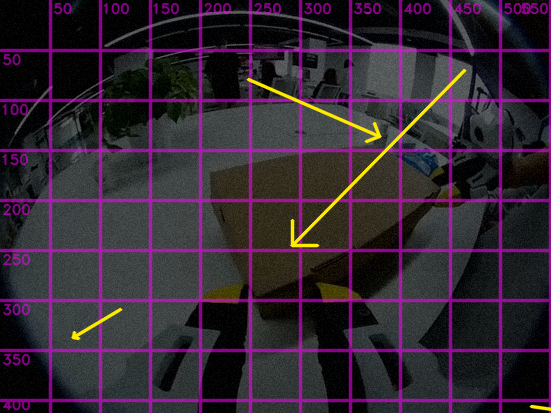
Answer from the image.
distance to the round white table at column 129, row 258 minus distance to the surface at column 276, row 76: -207.9 cm.
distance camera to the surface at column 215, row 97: 232.7 cm.
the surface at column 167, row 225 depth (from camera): 25.6 cm.
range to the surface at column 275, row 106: 97.3 cm.
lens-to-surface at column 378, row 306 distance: 17.1 cm.
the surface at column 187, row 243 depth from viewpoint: 23.3 cm.
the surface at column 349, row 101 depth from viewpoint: 333.9 cm.
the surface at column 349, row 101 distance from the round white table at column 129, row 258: 429.5 cm.
